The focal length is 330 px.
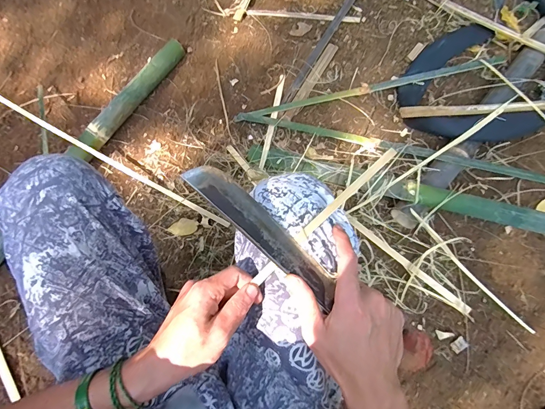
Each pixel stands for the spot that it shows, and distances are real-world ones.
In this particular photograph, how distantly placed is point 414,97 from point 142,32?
81.1 centimetres

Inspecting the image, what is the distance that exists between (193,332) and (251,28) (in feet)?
2.904

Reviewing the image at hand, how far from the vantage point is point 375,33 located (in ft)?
3.020

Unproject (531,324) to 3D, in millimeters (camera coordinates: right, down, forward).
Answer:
(561, 259, 761)

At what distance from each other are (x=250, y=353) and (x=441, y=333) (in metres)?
0.528

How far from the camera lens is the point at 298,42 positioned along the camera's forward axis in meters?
0.914

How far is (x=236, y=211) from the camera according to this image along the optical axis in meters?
0.331

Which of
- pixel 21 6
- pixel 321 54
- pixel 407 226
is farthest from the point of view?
pixel 21 6

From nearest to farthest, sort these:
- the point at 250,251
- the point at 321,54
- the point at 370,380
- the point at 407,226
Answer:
1. the point at 370,380
2. the point at 250,251
3. the point at 407,226
4. the point at 321,54

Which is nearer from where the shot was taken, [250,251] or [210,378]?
[250,251]

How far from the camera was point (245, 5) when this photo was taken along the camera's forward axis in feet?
3.140

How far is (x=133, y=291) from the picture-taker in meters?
0.430

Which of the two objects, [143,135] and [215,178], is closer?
[215,178]

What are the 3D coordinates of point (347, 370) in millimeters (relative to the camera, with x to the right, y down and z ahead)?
(69, 154, 319)

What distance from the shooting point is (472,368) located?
0.736 m

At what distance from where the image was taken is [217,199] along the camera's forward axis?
32.5 cm

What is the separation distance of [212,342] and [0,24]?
4.127 feet

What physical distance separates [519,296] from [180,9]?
1175 millimetres

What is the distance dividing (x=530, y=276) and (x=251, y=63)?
34.16 inches

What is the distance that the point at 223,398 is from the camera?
17.15 inches

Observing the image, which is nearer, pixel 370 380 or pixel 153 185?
pixel 370 380

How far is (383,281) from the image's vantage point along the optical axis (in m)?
0.769

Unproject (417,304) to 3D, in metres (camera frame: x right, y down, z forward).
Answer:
(0.323, 0.221, 0.767)
